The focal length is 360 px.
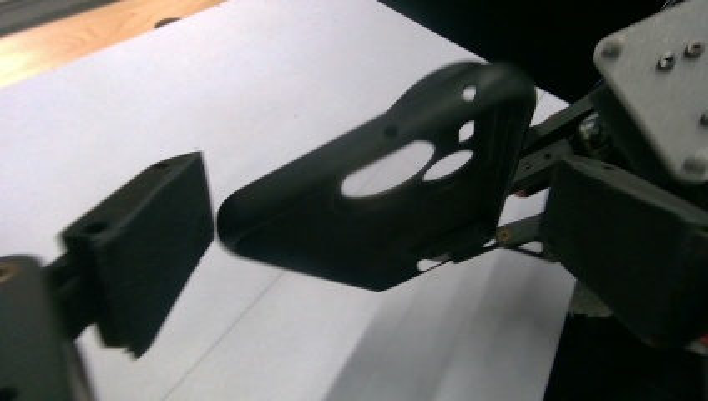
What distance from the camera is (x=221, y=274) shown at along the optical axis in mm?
261

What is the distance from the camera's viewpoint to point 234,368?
0.748 ft

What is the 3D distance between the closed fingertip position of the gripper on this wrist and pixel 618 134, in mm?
114

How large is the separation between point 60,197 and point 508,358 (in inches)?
14.01

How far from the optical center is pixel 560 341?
0.940 ft

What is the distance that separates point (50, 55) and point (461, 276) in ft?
1.534

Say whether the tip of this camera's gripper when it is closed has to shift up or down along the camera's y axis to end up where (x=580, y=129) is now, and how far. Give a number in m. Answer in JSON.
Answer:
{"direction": "up", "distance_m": 0.030}

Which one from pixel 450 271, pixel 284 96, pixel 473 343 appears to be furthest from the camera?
pixel 284 96

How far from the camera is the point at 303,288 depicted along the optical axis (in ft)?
0.878

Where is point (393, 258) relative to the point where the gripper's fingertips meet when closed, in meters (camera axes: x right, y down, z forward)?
(0.014, 0.032, 0.064)

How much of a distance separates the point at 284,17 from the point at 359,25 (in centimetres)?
10.1

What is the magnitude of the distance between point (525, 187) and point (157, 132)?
0.302 metres

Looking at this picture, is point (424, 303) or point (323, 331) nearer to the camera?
point (323, 331)

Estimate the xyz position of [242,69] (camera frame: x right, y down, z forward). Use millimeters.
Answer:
(-121, -143, 394)

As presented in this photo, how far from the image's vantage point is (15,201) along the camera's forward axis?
261mm

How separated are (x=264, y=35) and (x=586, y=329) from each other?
45.1 centimetres

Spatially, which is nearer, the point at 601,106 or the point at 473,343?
the point at 601,106

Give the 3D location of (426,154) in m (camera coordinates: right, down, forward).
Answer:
(0.075, -0.048, 0.375)

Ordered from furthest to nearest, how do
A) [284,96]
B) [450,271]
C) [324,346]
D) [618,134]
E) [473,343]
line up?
1. [284,96]
2. [450,271]
3. [473,343]
4. [324,346]
5. [618,134]

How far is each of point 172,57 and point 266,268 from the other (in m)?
0.264

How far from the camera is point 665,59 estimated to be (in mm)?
123

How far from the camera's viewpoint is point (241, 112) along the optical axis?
35.7cm

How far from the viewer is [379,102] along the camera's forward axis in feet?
1.337

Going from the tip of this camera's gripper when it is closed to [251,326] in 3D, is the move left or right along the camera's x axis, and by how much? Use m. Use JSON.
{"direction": "left", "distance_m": 0.074}

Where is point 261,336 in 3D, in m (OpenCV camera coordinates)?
(-0.062, 0.091, 0.242)

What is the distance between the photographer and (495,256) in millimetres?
320

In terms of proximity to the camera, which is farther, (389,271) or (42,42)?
(42,42)
